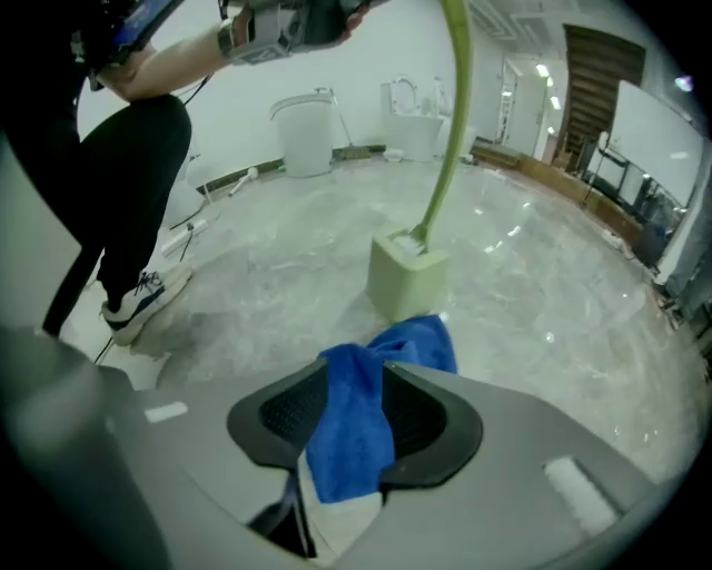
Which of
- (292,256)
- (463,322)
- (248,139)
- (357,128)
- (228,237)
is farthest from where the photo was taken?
(357,128)

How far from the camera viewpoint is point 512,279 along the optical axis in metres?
0.286

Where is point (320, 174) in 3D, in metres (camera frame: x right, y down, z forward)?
(-0.223, -0.676, 0.972)

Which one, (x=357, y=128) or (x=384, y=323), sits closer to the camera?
(x=384, y=323)

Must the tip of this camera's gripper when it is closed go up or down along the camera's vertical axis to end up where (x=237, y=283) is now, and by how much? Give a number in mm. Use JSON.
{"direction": "up", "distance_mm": 43}

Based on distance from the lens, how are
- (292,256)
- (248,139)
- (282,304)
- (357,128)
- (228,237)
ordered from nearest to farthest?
1. (282,304)
2. (292,256)
3. (228,237)
4. (248,139)
5. (357,128)

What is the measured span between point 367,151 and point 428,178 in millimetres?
949

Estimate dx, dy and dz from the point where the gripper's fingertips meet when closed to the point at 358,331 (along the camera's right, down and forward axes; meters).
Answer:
(0.012, 0.024, 0.133)

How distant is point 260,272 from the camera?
0.342 metres

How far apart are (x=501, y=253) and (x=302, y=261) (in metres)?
0.490

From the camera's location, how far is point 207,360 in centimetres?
20.4

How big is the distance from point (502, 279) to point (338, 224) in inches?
16.90

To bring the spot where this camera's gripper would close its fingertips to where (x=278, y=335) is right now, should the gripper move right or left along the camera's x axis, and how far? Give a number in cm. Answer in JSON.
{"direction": "left", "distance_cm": 11.1}

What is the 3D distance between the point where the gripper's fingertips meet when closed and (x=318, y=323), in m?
0.154

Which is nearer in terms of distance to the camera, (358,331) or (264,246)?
(358,331)

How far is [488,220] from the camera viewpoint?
0.468 m

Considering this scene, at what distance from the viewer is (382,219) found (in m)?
0.473

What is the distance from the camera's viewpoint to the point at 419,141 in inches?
43.99

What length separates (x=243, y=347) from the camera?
223 mm

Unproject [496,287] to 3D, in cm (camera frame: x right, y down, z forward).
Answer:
(28.0, 1.8, 27.6)

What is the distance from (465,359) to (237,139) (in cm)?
201.6

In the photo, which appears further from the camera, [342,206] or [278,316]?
[342,206]

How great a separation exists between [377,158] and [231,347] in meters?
1.738

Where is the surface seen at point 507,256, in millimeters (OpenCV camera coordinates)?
(386, -56, 338)

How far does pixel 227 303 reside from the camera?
0.284 m

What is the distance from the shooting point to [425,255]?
183 millimetres

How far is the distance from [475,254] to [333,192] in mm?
603
